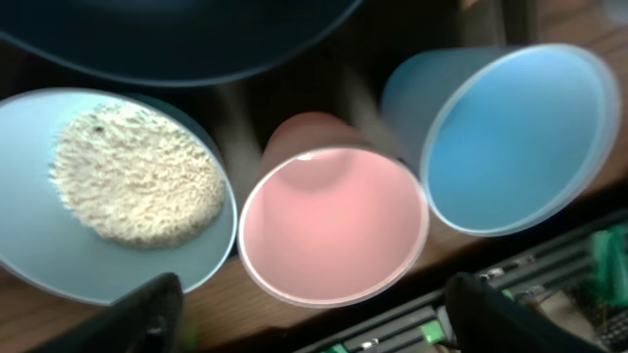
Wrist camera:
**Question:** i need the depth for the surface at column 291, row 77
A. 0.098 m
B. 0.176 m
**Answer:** B

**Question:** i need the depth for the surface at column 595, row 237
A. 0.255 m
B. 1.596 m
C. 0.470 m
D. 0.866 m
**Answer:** A

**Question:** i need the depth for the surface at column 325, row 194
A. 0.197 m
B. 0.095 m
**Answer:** A

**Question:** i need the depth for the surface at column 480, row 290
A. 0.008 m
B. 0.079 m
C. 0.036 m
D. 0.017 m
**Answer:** B

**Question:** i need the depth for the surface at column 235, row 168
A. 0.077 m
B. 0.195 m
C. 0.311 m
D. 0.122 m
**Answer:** B

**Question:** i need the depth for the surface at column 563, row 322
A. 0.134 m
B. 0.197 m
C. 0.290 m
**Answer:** C

